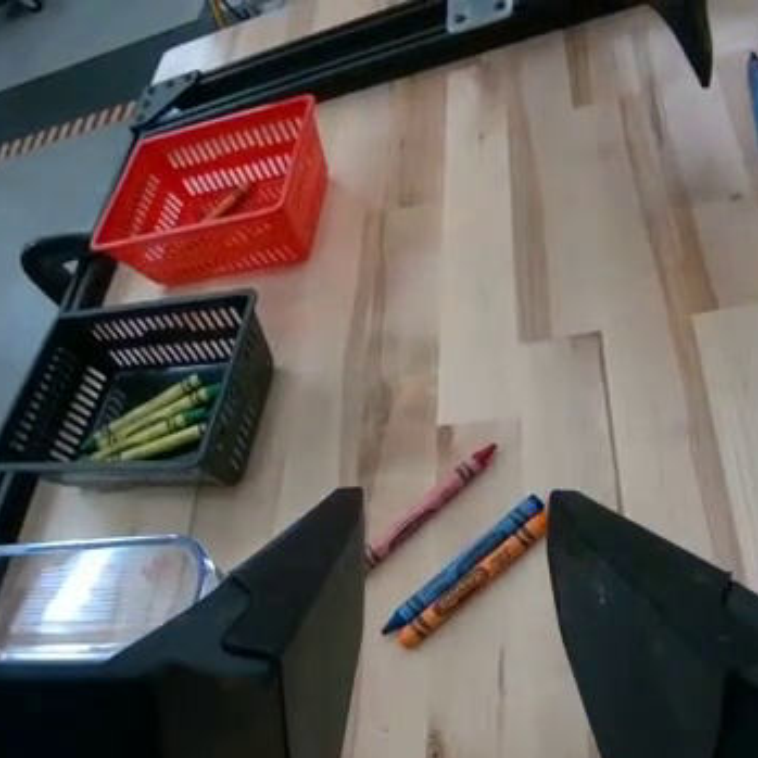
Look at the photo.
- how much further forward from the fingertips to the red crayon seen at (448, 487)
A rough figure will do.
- 21 centimeters.
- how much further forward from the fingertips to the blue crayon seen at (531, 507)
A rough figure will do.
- 19 centimeters.
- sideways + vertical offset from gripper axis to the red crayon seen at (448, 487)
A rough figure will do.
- 1 centimeter right; 10 centimeters down.
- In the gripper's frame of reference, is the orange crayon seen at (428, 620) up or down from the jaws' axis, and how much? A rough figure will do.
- 14 centimeters down.
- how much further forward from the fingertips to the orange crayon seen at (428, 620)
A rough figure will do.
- 16 centimeters.
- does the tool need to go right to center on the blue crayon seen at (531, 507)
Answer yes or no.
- Yes.
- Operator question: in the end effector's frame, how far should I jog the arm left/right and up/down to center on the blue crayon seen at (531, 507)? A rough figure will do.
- 5 centimeters right; 10 centimeters down.
